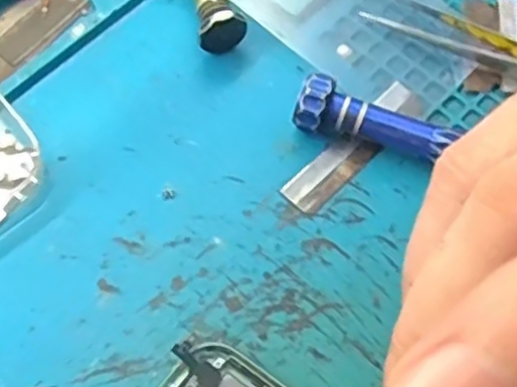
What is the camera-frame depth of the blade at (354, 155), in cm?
21.8
